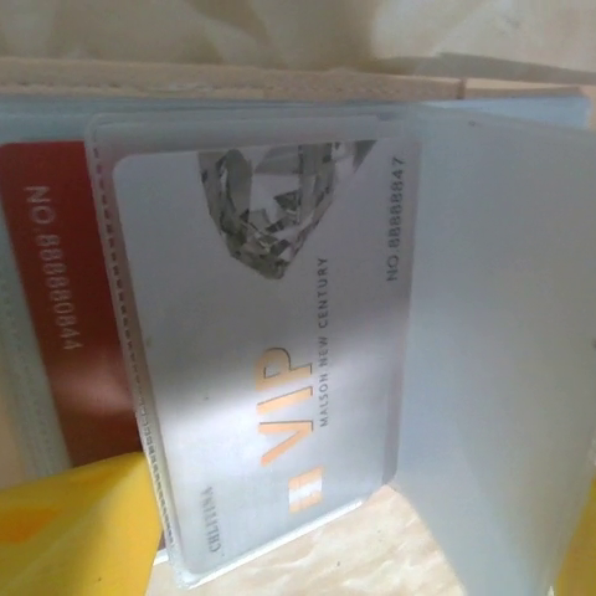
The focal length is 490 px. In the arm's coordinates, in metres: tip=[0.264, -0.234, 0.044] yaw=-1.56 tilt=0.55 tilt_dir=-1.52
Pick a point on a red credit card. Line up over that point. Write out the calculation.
Red credit card: at (39, 298)
Spot straight below the gripper: (301, 419)
Gap right in the picture ≈ -0.044 m
Gap up in the picture ≈ 0.037 m
Picture right, in the arm's axes = (cos(yaw), sin(yaw)) = (cos(-1.56), sin(-1.56)) = (0.011, -1.000)
Picture up, in the arm's axes = (-sin(yaw), cos(yaw)) = (1.000, 0.011)
Move = gap right * picture right + gap up * picture up = -0.044 * (0.011, -1.000) + 0.037 * (1.000, 0.011) = (0.037, 0.044) m
Goal = tip + move = (0.264, -0.234) + (0.037, 0.044) = (0.301, -0.190) m
Length of the move = sqrt(0.037^2 + 0.044^2) = 0.057 m
Lined up before moving (within 0.02 m)? 0.057 >= 0.02, so no
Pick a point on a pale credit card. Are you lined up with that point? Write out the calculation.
Pale credit card: at (268, 335)
Spot straight below the gripper: (301, 419)
Gap right in the picture ≈ -0.007 m
Gap up in the picture ≈ 0.023 m
Picture right, in the arm's axes = (cos(yaw), sin(yaw)) = (cos(-1.56), sin(-1.56)) = (0.011, -1.000)
Picture up, in the arm's axes = (-sin(yaw), cos(yaw)) = (1.000, 0.011)
Move = gap right * picture right + gap up * picture up = -0.007 * (0.011, -1.000) + 0.023 * (1.000, 0.011) = (0.023, 0.007) m
Goal = tip + move = (0.264, -0.234) + (0.023, 0.007) = (0.287, -0.227) m
Length of the move = sqrt(0.023^2 + 0.007^2) = 0.024 m
Lined up (within 0.02 m)? 0.024 >= 0.02, so no
